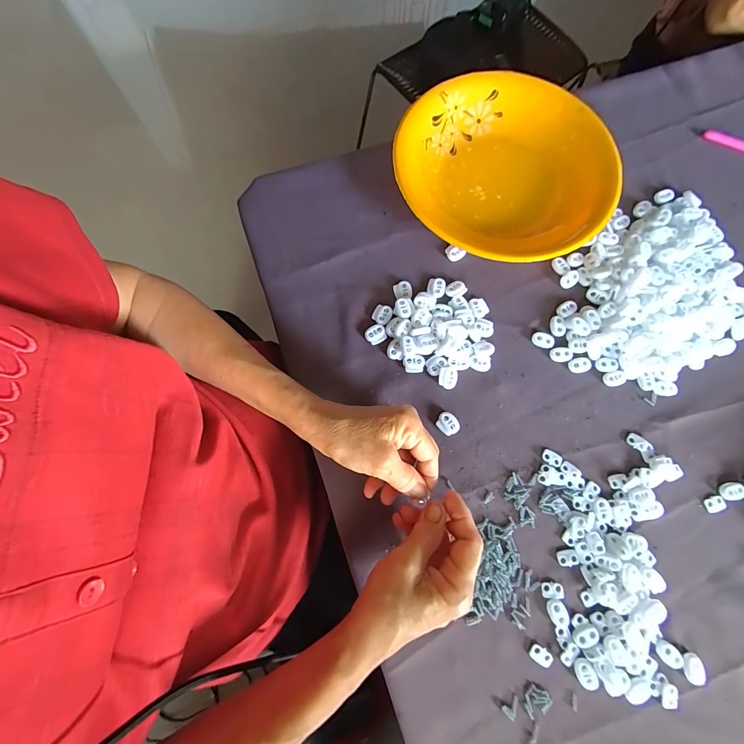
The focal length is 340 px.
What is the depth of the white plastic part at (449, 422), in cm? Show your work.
Endpoints: (438, 414), (457, 433)
Real span ≈ 2.6 cm
Apparent span = √((457 − 438)² + (433 − 414)²) = 27 px
Distance from the camera = focal length × real span ÷ apparent span = 340 × 2.6 ÷ 27 = 32.7 cm
